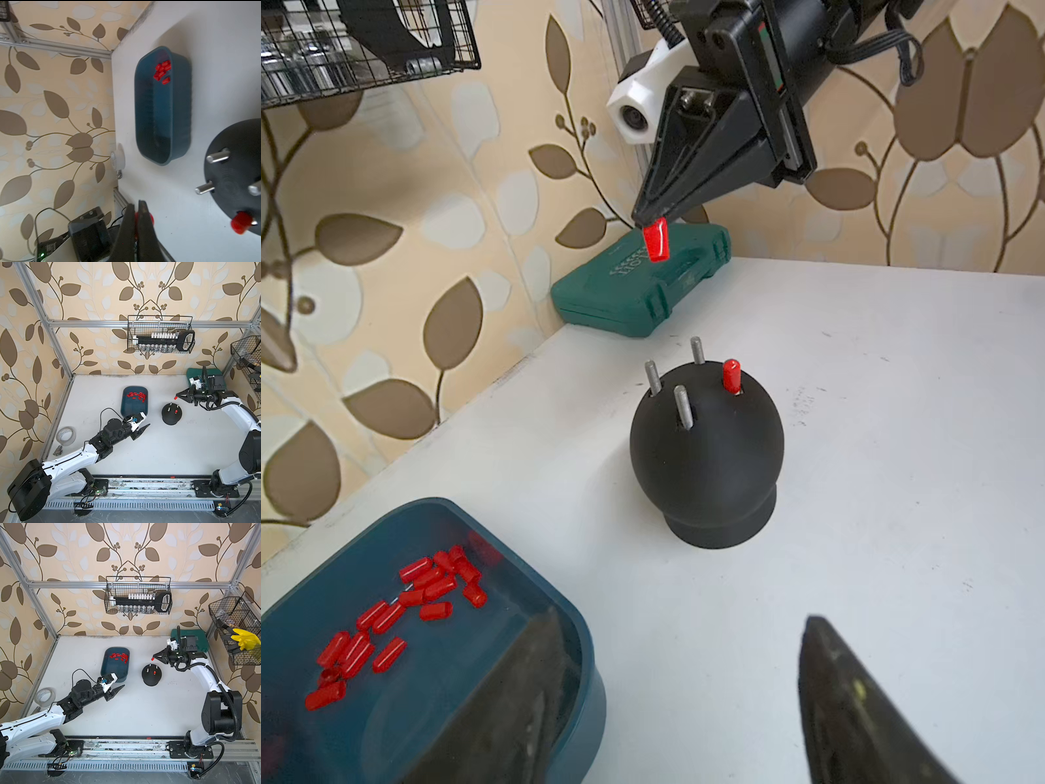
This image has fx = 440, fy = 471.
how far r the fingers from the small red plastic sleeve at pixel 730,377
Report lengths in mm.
210 millimetres
